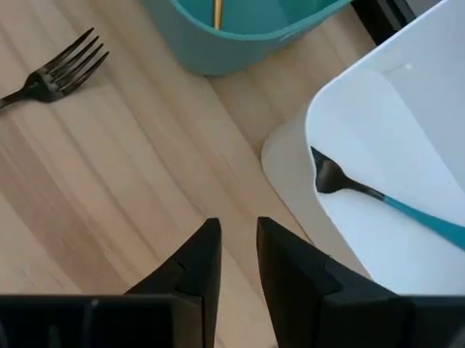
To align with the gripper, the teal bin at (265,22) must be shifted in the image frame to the left.
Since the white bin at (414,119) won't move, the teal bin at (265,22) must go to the right in the image to meet it.
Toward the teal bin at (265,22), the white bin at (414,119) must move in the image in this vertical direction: up.
